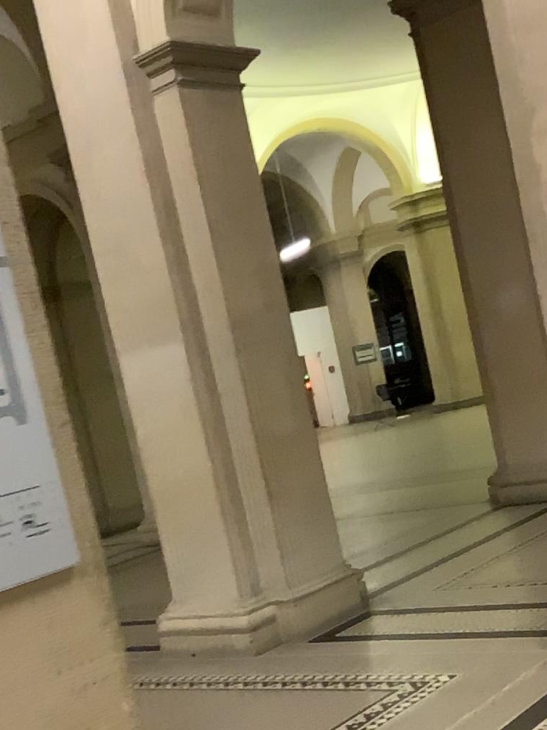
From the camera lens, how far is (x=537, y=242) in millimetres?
4896

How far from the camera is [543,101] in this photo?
187 inches

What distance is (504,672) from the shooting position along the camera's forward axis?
187 inches

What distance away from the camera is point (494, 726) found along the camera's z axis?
159 inches

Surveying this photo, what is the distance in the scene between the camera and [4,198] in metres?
1.80

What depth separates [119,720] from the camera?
174 cm
